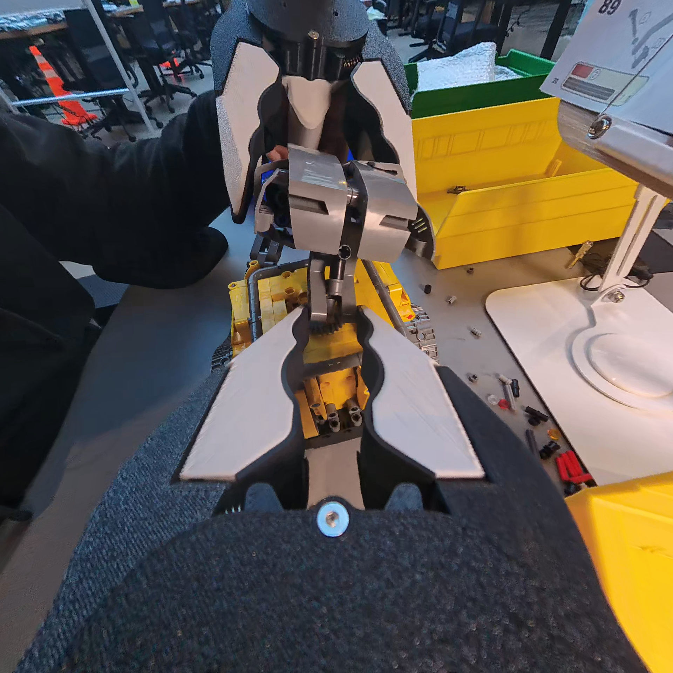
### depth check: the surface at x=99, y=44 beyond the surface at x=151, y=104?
no

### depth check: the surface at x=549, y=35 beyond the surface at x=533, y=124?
yes

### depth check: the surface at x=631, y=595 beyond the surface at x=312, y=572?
yes

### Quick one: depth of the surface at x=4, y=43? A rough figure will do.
It's 2.2 m away.

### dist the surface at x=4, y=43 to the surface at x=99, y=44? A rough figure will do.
Best guess: 0.6 m.

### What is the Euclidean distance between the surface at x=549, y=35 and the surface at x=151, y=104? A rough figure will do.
Approximately 4.2 m.

